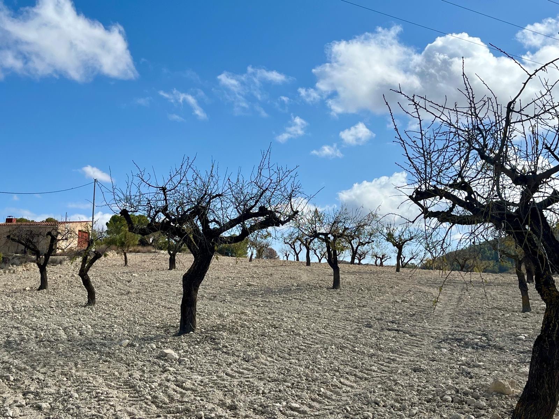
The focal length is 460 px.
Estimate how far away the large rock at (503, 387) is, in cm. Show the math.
Edges: (488, 387), (514, 390)
True size ≈ 34.4 cm
Apparent size = √((514 - 488)² + (390 - 387)²) = 26 px
Depth = focal length × true size / apparent size = 460 × 34.4 / 26 = 608.6 cm
